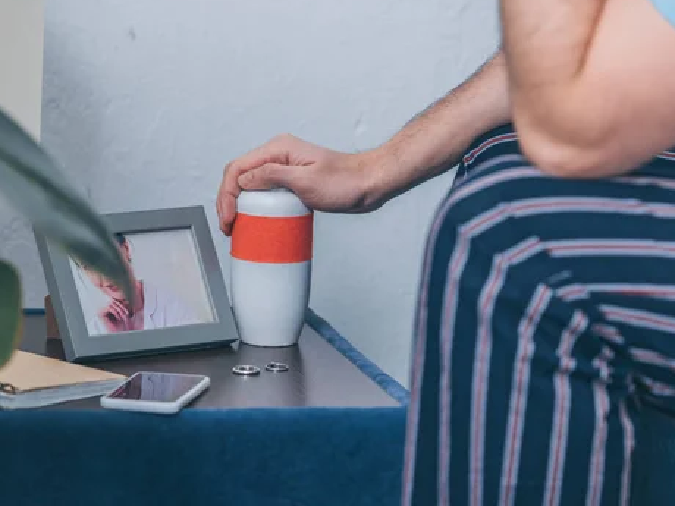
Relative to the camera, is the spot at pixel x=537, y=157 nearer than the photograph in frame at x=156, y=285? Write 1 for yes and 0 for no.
1
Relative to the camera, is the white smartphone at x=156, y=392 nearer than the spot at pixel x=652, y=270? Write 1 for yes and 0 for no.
0
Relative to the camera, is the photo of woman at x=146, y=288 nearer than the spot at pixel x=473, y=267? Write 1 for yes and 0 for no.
0
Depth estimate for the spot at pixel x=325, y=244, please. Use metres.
1.948 metres.
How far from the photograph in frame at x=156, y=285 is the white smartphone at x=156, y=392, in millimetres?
220 millimetres.
